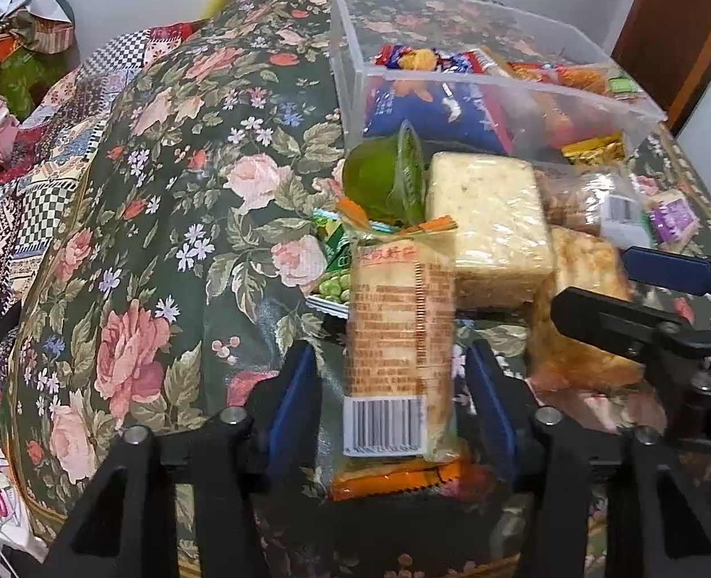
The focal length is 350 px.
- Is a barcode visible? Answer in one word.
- Yes
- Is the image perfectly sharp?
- No, it looks somewhat soft and smeared, especially around the gripper.
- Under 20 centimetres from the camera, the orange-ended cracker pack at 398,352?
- yes
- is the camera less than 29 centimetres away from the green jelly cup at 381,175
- yes
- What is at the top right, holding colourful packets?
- a clear plastic box
